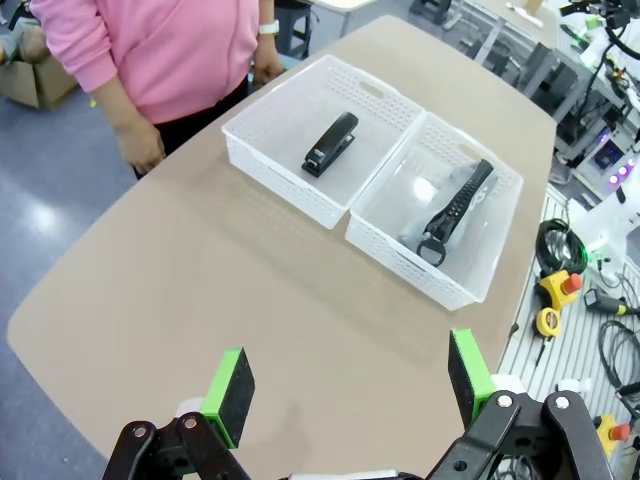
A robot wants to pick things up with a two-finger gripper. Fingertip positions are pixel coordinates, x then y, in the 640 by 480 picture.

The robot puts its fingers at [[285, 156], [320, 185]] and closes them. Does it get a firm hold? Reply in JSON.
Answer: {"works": false, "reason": "slips"}

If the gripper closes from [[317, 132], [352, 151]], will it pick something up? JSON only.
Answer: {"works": true}

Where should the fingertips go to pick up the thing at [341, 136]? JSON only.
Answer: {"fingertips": [[313, 135], [347, 161]]}

